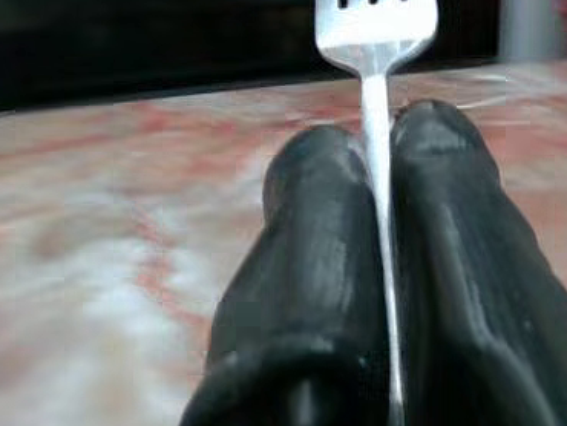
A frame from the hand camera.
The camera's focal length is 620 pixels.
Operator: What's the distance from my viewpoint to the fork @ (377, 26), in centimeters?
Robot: I'd estimate 11.4 centimeters.
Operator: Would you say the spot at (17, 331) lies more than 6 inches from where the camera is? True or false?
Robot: true
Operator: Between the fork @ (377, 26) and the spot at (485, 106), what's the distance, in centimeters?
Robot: About 59.4 centimeters apart.
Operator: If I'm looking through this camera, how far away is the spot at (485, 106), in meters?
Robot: 0.665 meters or so.
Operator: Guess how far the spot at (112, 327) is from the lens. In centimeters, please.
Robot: I'd say 34.3 centimeters.
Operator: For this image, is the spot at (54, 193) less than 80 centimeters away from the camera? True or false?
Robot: true
